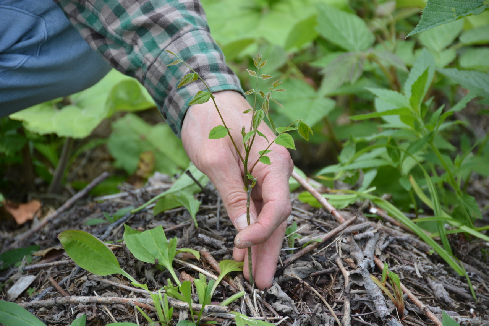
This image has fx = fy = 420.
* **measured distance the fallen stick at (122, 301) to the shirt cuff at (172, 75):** 20 centimeters
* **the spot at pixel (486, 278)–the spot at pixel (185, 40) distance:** 38 centimeters
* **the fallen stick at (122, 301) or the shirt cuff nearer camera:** The fallen stick
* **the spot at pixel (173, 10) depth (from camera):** 39 centimeters
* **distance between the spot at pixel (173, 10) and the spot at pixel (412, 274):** 34 centimeters
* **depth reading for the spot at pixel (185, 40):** 39 centimeters
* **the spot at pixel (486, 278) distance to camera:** 42 centimeters
